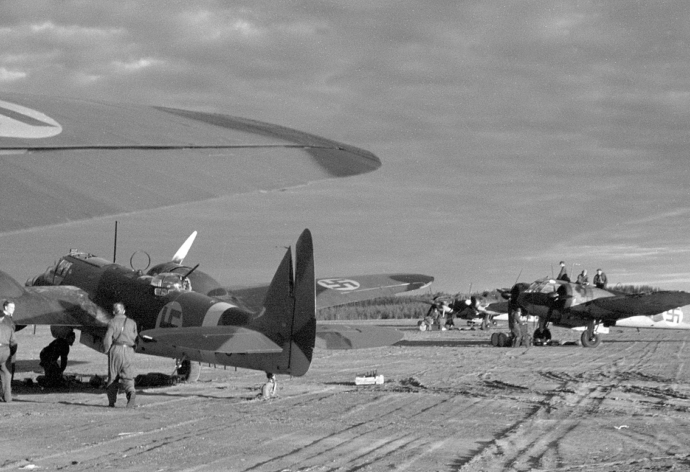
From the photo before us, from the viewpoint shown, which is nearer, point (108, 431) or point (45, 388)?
point (108, 431)

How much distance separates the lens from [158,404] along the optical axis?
533 inches

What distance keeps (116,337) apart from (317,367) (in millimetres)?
9082

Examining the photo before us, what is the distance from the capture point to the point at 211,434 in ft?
33.4

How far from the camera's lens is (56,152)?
2.94 meters

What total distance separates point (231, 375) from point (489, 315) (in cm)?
2806

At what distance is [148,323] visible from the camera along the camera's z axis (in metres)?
15.5

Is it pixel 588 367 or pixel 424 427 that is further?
pixel 588 367

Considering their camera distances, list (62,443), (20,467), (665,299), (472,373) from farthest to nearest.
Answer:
(665,299)
(472,373)
(62,443)
(20,467)

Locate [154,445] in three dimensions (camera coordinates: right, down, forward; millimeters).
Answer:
(-2204, 2419, 9381)

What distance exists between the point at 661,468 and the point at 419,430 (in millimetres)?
3359

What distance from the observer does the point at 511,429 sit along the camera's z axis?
1056cm

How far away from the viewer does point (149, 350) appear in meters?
14.7

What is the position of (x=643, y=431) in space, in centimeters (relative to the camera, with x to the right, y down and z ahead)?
(374, 245, 1034)

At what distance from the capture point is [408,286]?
20.1 m

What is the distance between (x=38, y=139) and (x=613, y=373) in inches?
718

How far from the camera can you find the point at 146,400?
555 inches

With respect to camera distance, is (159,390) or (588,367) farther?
(588,367)

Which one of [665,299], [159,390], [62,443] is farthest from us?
[665,299]

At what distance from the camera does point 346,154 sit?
4.39 m

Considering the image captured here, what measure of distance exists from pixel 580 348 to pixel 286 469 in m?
24.6

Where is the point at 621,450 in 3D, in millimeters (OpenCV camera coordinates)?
(3015, 2338, 8970)

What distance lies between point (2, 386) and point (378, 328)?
22.1ft
